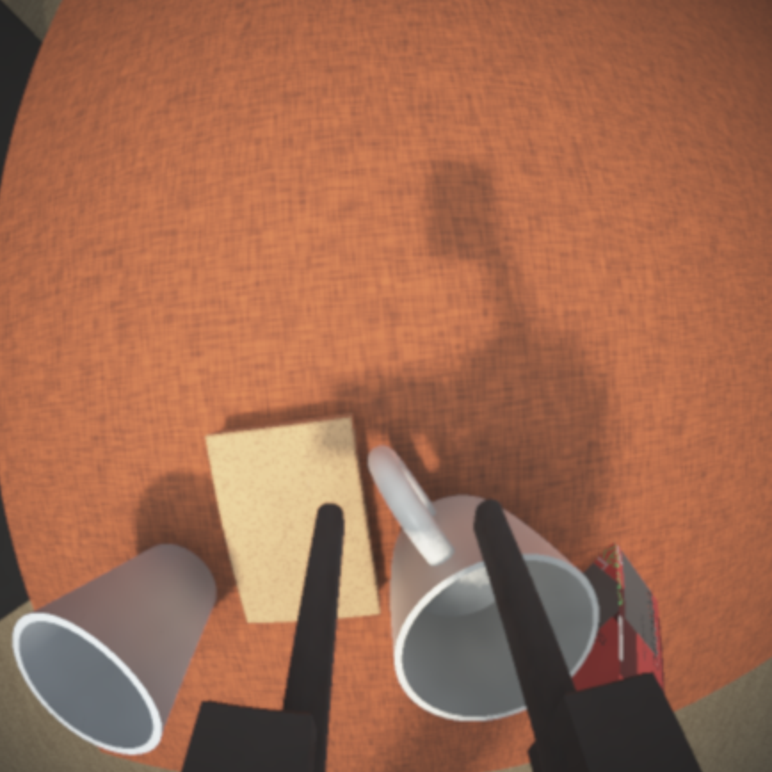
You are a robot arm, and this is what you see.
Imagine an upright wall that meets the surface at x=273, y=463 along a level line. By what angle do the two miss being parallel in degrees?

90°

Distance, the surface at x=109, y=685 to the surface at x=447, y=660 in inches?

6.0 in

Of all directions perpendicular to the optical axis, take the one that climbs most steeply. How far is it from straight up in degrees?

87°

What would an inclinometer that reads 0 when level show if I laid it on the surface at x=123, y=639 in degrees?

84°

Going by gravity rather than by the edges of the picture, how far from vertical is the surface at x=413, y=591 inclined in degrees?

0°

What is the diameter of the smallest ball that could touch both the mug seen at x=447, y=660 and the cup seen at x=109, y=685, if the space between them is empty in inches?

3.2 in

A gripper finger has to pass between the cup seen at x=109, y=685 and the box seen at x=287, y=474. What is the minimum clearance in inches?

0.8 in

